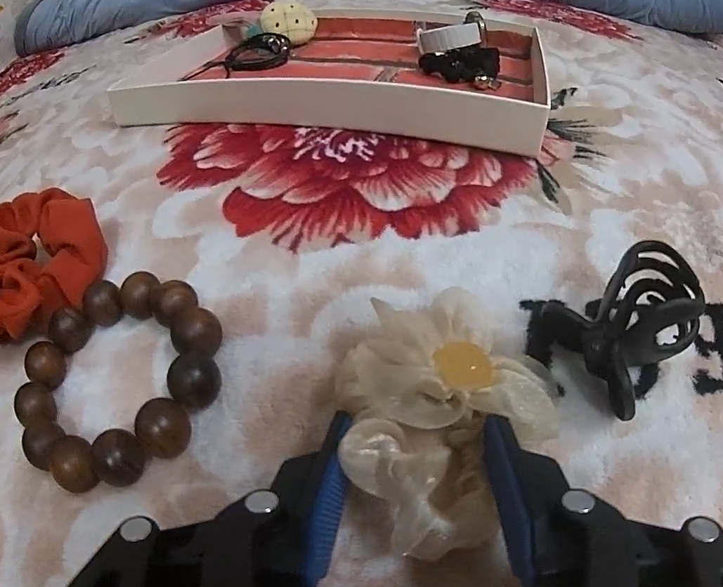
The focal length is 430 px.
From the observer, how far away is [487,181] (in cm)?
22.2

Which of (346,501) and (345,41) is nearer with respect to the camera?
(346,501)

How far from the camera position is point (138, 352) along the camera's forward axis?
0.508 ft

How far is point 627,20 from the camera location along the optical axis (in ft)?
1.965

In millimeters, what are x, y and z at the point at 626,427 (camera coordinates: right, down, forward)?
(86, 44, 119)

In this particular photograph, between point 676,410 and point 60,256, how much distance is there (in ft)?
0.856

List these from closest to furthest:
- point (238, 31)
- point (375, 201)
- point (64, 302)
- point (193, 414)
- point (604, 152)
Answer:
point (193, 414), point (64, 302), point (375, 201), point (604, 152), point (238, 31)

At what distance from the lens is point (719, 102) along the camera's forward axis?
0.315 m

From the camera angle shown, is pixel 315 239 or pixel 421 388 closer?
pixel 421 388

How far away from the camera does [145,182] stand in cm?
24.0

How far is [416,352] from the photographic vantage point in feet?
0.383

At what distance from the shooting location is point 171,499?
11.3 centimetres

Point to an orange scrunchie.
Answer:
(37, 269)

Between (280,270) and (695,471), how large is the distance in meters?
0.176

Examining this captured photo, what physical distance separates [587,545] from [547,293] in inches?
4.81

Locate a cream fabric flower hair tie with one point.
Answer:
[452, 402]

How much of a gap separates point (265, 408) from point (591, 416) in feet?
0.351

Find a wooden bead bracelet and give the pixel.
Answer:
[114, 458]

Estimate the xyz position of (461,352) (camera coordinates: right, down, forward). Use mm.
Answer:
(26, 16, 113)

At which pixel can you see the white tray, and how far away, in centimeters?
(311, 111), 25.2 centimeters

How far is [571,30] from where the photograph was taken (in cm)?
41.4
